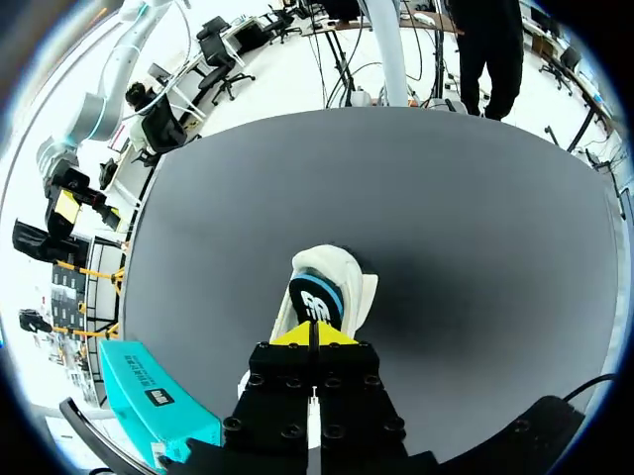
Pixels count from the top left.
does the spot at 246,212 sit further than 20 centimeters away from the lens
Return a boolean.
True
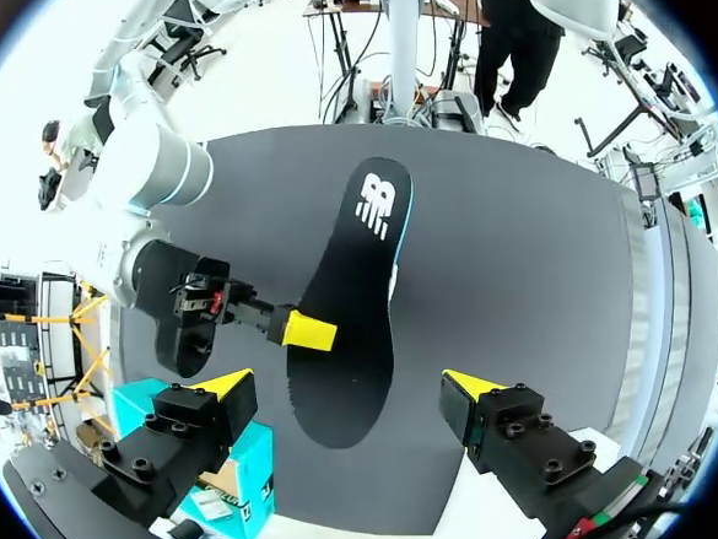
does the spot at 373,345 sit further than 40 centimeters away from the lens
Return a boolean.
False
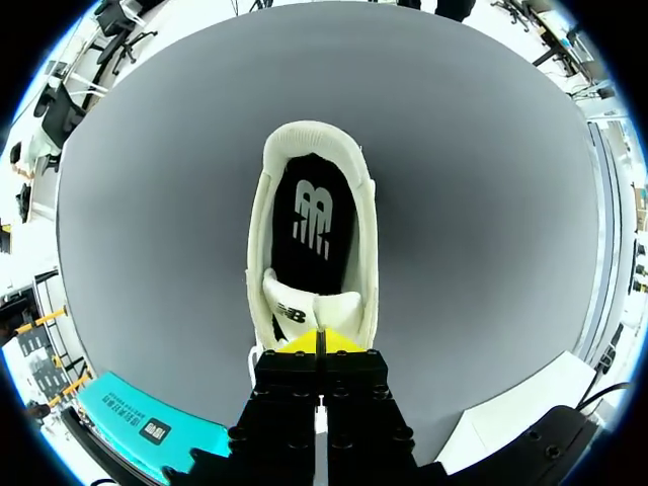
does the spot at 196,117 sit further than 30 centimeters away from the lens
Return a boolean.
False
